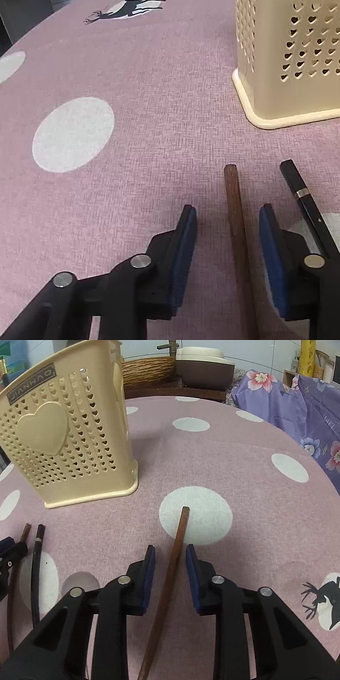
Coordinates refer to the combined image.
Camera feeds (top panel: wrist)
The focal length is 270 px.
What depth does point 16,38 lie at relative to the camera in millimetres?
617

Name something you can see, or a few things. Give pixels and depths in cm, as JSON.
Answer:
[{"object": "brown chopstick", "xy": [240, 251], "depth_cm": 11.9}, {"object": "black chopstick", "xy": [303, 200], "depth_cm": 11.9}, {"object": "pink dotted tablecloth", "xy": [124, 62], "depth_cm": 21.8}]

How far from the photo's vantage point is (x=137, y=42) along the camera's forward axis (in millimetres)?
233

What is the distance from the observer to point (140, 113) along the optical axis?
18.0 centimetres

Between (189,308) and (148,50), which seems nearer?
(189,308)

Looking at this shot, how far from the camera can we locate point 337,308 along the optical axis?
0.052m

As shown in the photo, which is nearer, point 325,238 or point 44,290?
point 44,290

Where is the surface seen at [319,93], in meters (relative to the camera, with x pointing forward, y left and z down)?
(0.131, -0.086, -0.045)

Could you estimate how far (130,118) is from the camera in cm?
17.8

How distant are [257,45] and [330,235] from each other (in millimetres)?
100

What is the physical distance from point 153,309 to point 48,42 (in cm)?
32.2

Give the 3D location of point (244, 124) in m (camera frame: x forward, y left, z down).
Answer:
(0.158, -0.046, -0.028)

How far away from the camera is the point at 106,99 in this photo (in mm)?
195

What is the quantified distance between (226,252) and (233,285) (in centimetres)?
1.7

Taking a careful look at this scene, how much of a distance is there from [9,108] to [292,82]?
24.6 centimetres

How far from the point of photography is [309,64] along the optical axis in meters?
0.114

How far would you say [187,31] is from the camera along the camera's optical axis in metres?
0.231

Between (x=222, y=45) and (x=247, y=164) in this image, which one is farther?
(x=222, y=45)
